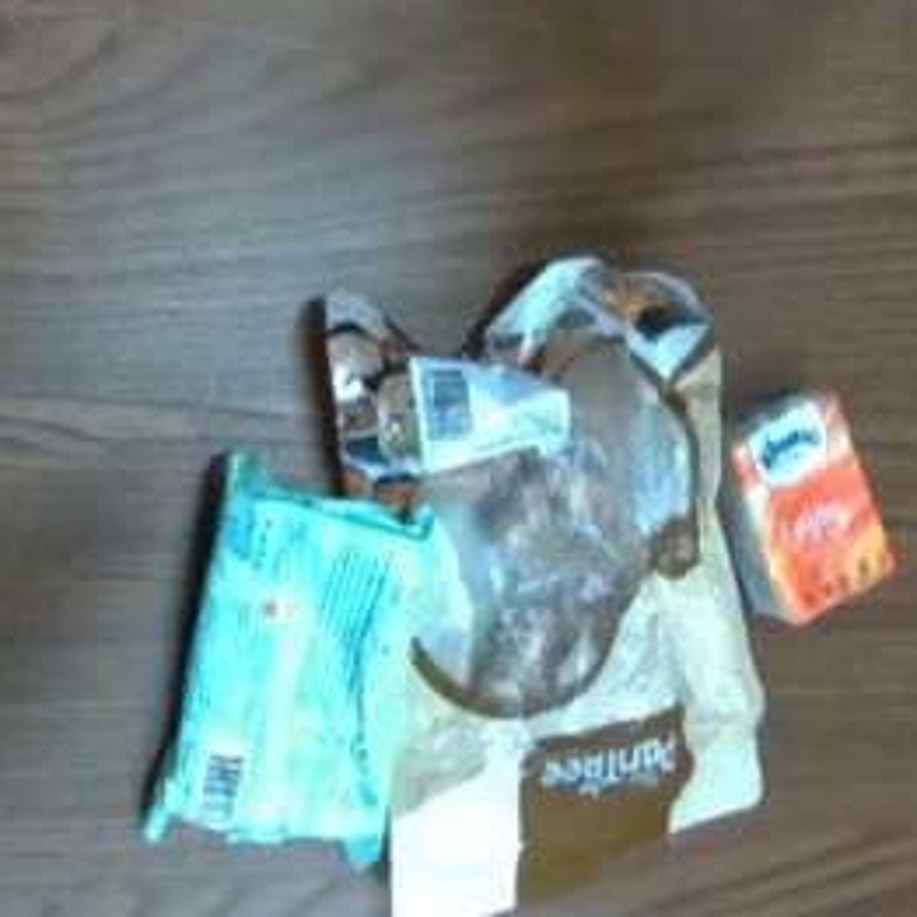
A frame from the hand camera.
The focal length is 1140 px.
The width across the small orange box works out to 55 millimeters.
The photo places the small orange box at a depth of 413 millimeters.
